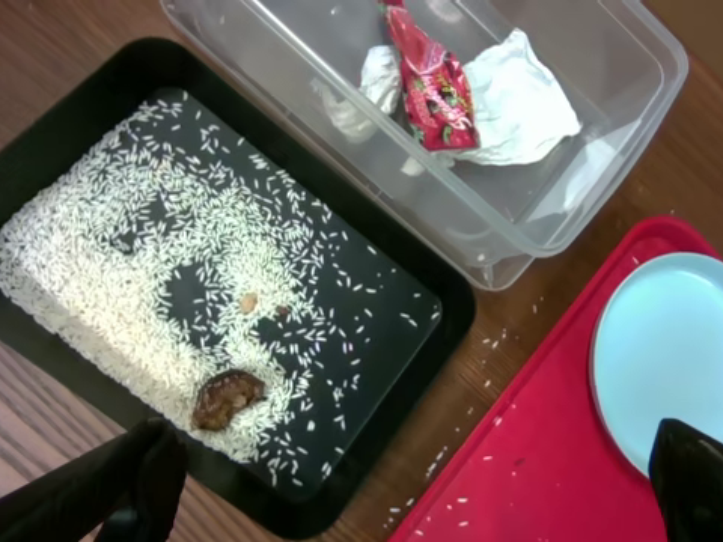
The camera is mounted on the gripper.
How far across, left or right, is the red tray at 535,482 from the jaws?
8.5 cm right.
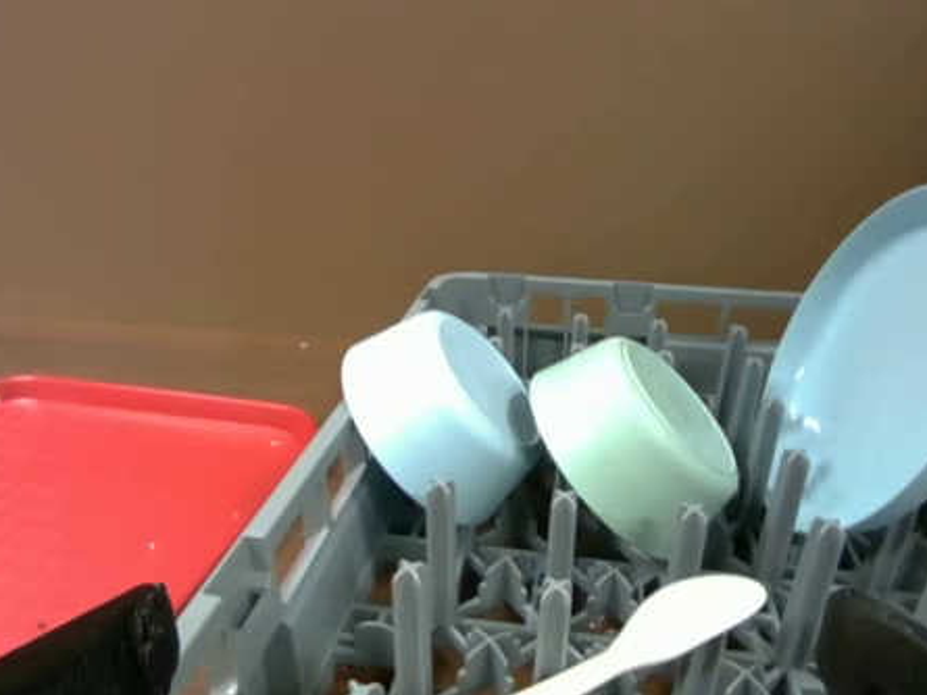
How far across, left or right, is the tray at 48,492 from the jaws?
28.5 cm left.
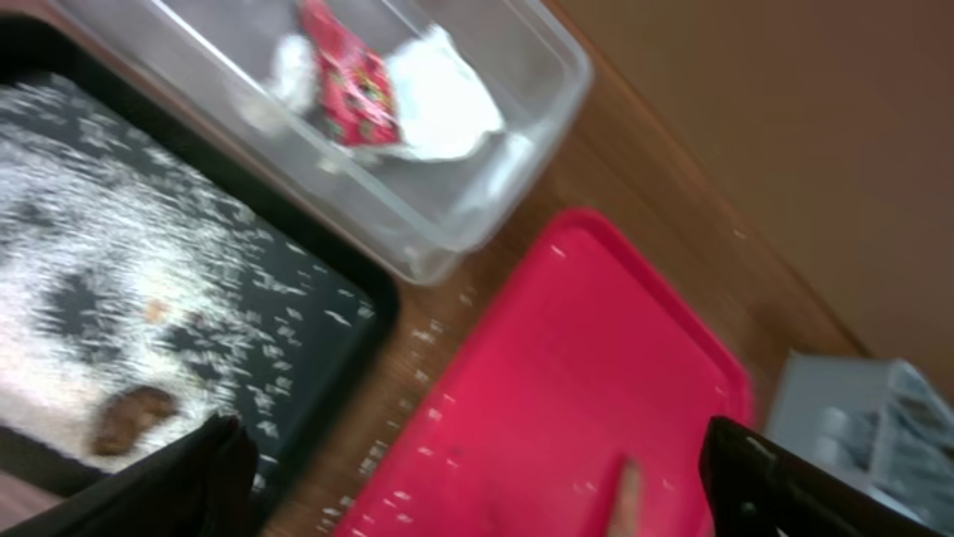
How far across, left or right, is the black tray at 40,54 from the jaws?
25.0 cm left.
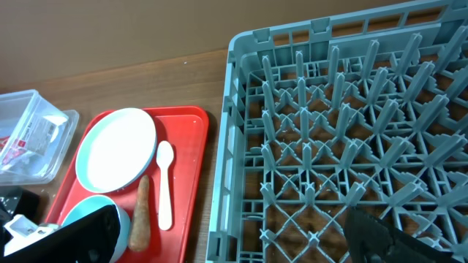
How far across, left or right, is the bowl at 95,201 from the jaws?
23.3 cm left.
